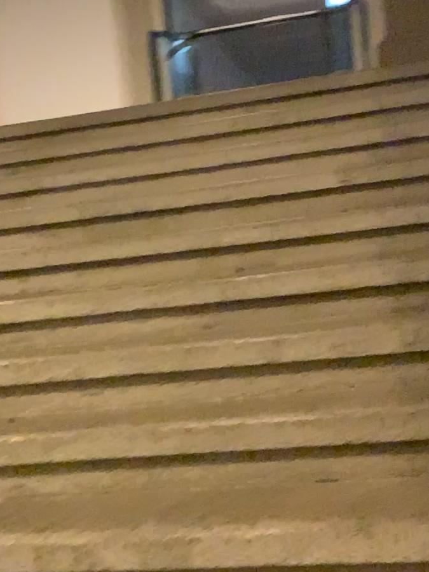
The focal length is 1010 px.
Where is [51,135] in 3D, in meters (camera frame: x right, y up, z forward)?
(-0.74, 0.69, 4.57)

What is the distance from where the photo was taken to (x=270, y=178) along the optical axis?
3.67m

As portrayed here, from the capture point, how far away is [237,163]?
387 centimetres

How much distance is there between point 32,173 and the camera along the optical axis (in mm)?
4151

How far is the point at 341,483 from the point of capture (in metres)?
2.18

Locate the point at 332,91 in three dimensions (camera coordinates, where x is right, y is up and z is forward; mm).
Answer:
(489, 810, 4328)

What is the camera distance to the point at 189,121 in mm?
4389

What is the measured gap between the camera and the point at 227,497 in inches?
85.1

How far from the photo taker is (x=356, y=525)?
197 cm

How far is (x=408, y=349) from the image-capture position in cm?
258

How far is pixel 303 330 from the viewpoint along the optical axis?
108 inches
